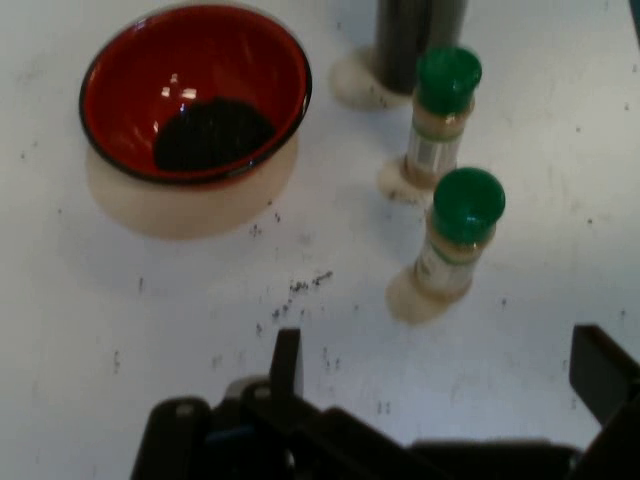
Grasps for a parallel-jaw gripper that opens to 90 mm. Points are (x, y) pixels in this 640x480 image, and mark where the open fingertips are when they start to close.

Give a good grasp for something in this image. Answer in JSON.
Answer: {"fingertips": [[410, 207], [514, 238]]}

